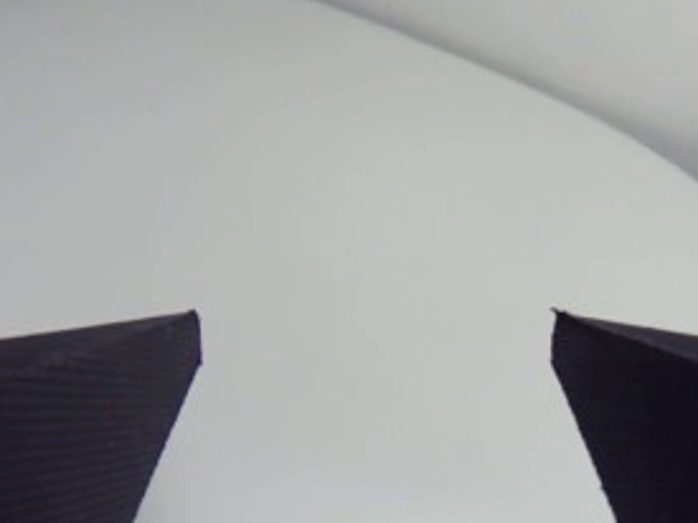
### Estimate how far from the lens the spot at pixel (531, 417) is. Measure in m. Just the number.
0.336

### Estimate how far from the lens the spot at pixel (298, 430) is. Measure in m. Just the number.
0.300

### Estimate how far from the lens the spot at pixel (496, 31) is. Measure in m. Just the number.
0.633

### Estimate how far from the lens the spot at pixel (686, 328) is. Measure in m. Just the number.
0.419

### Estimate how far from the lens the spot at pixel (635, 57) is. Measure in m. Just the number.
0.586

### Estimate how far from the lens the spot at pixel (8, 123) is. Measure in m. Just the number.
0.397

